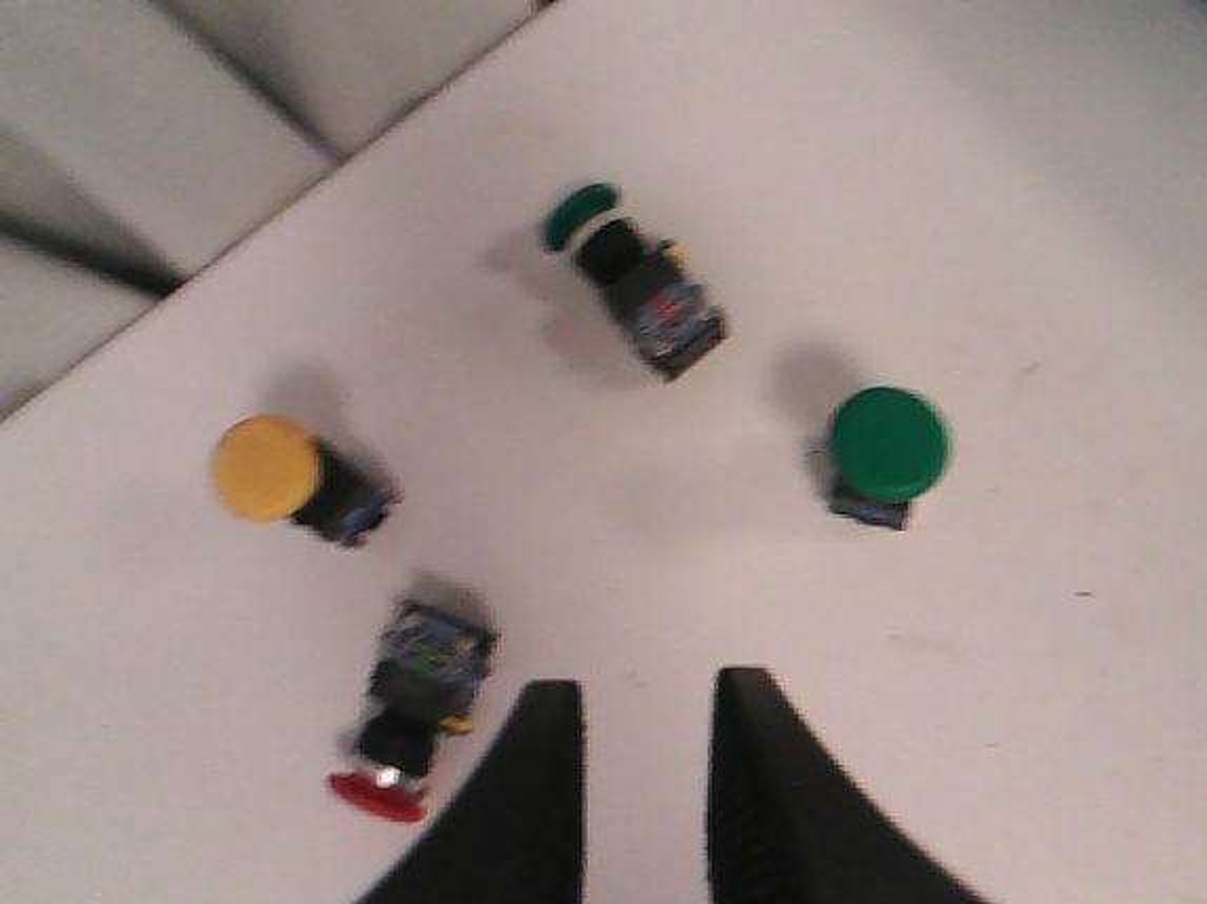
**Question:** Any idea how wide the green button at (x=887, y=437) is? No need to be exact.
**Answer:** 4 centimetres

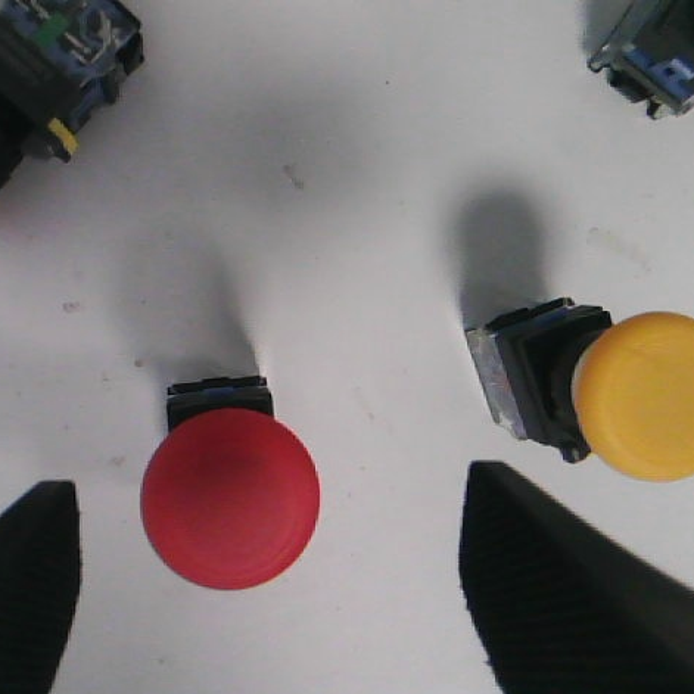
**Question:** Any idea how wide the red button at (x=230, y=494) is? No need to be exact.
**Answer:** 4 centimetres

